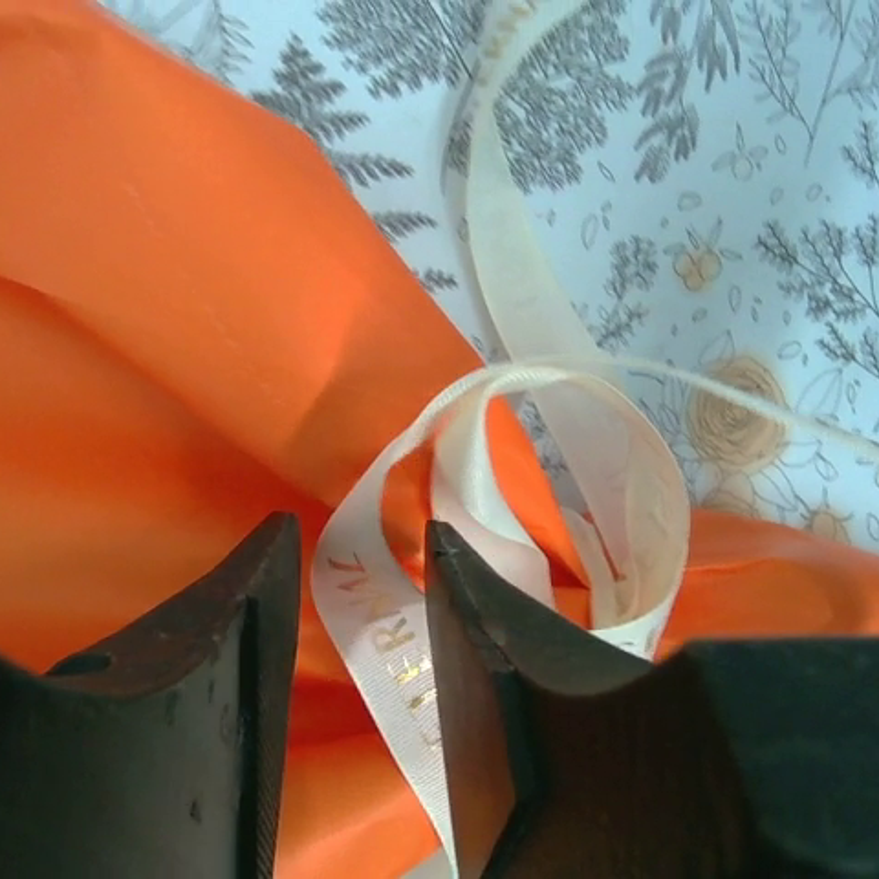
Is the printed ribbon at (619, 458) more or less of a hazard to an arm working on the right side of the view than to one on the left?
A) less B) more
B
To centre the printed ribbon at (619, 458) in the photo, should the camera be panned right or left?
A) right B) left
A
